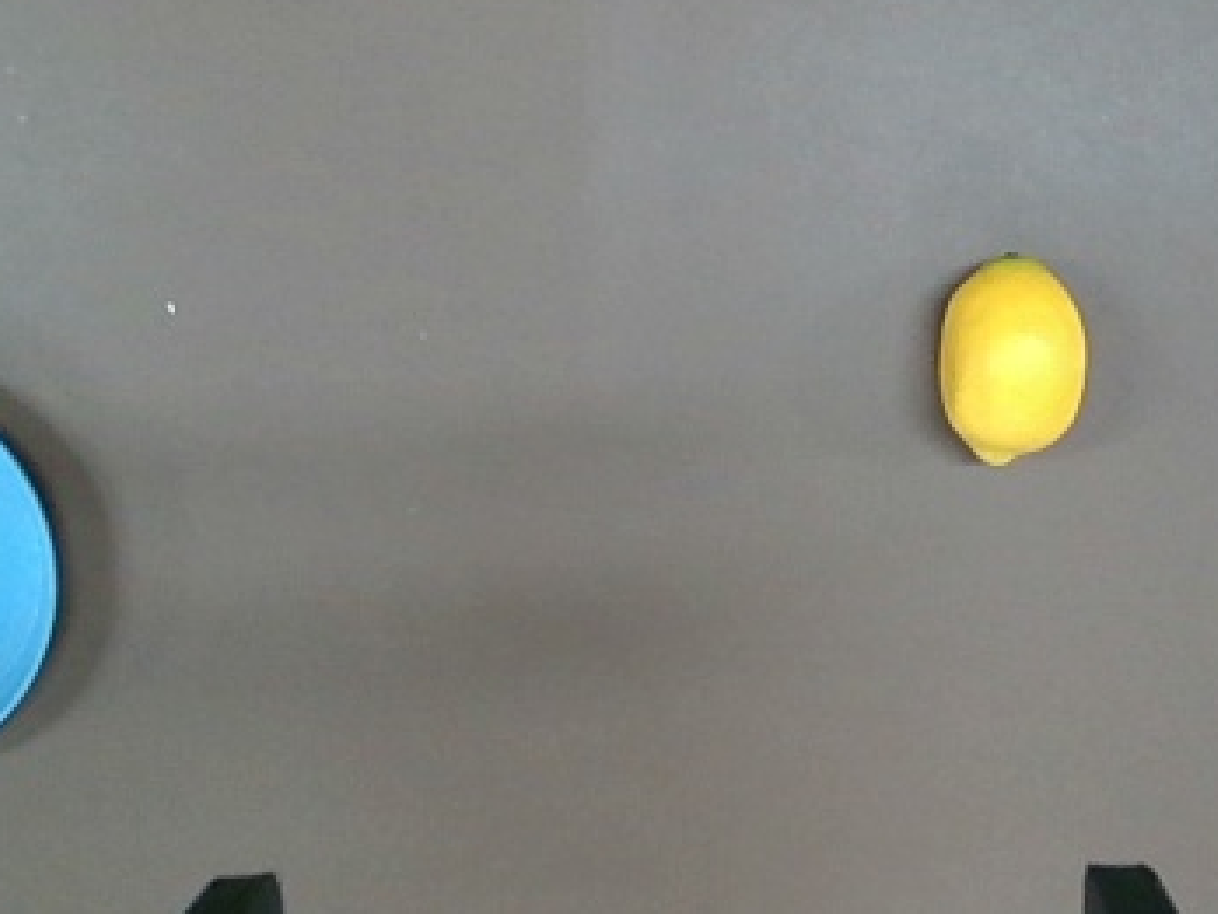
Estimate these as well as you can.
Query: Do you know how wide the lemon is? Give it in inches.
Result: 2.4
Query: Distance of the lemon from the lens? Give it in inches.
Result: 22.4
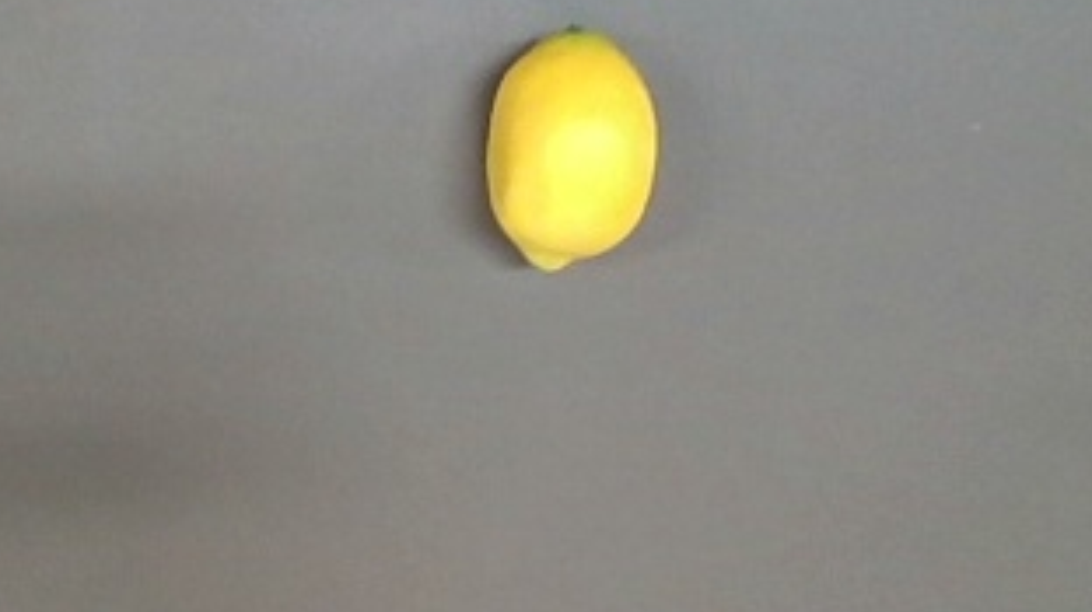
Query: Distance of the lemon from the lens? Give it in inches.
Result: 19.3
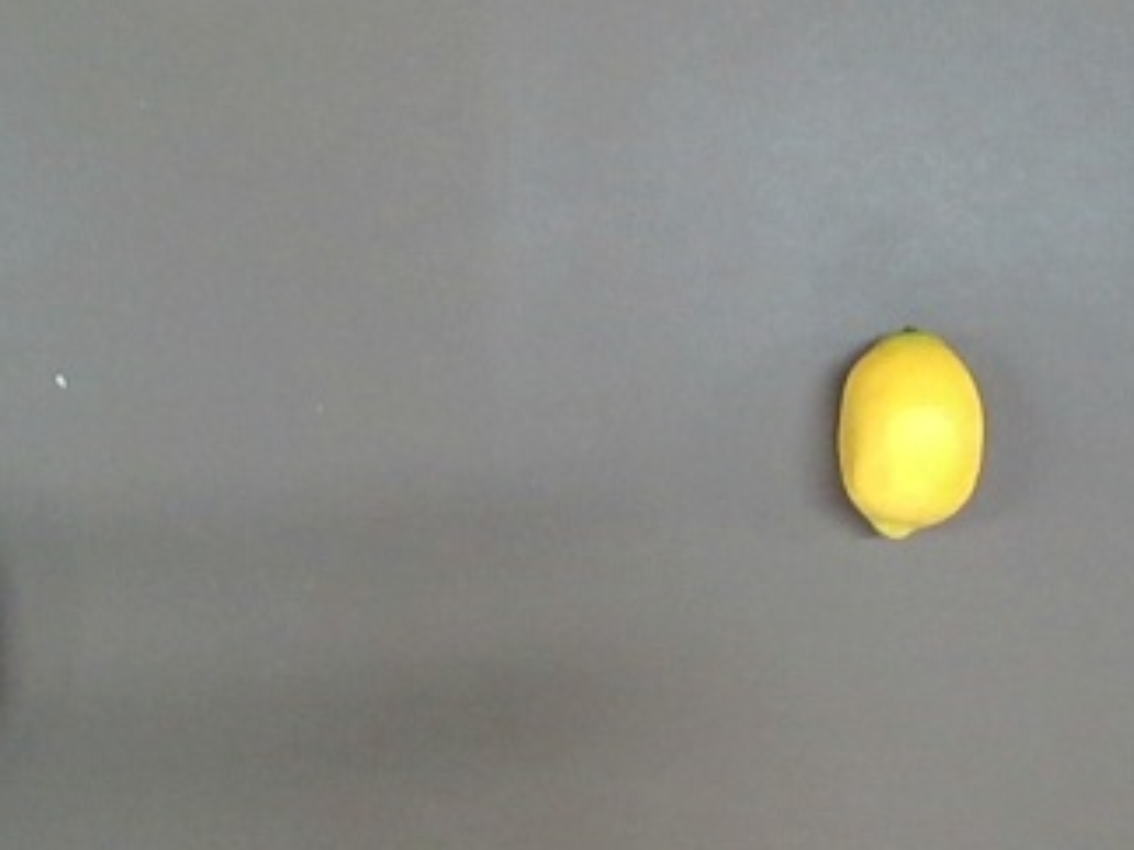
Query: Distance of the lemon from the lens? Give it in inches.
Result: 22.5
